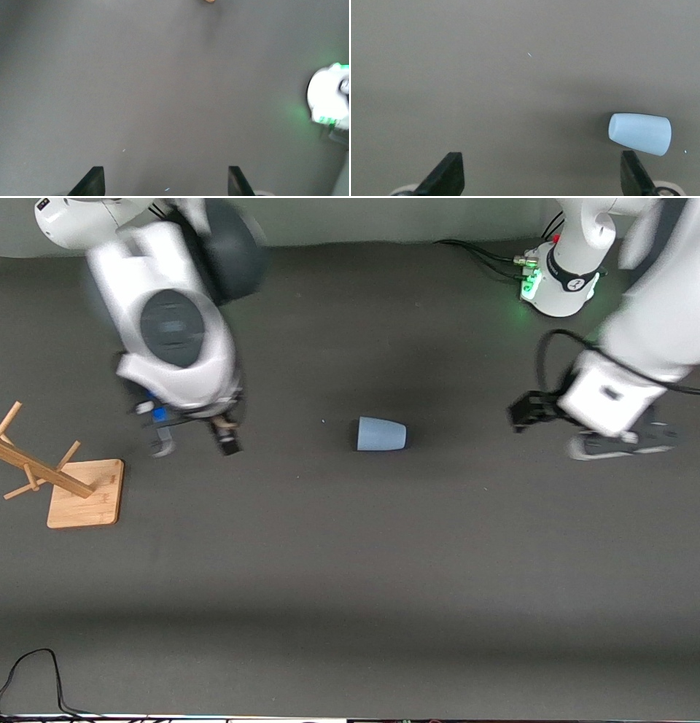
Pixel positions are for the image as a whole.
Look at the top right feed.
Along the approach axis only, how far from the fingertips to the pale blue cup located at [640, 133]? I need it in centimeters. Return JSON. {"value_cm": 33.5}
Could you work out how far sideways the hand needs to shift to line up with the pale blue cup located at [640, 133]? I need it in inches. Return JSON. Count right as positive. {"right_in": 6.3}
